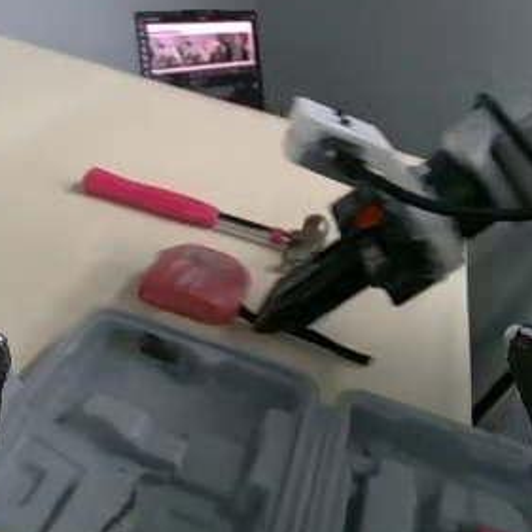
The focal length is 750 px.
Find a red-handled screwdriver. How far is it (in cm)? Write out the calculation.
Position in the image: (106, 186)
Endpoints: (84, 178), (287, 241)
Apparent size = sqrt((287 - 84)**2 + (241 - 178)**2) = 213 px
True size ~ 14.8 cm
Distance from the camera = focal length * true size / apparent size = 750 * 14.8 / 213 = 52.1 cm
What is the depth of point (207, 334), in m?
0.396
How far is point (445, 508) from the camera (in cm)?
29.7
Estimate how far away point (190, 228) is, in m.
0.512
